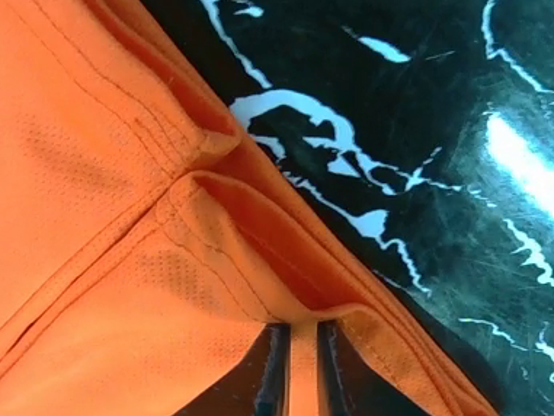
From where this photo was taken, how far away is pixel [420, 317], in cm?
Answer:
In camera coordinates, pixel [420, 317] has a depth of 14 cm.
Need to know if pixel [182, 98] is further from the camera than pixel [51, 354]. Answer yes or no.
Answer:
no
Where along the depth axis is pixel [541, 58], counting from the camera, in cm?
Answer:
In camera coordinates, pixel [541, 58] has a depth of 11 cm.
What's the camera depth reading for pixel [492, 98], in cm?
Answer:
The distance between the lens and pixel [492, 98] is 12 cm.
What depth would a depth sensor at the camera report for pixel [149, 48], in cm?
Answer:
Pixel [149, 48] has a depth from the camera of 12 cm.
Work out how far pixel [338, 133] is from the camera's viewpoint. [cm]
Answer:
Pixel [338, 133] appears at a camera distance of 13 cm.
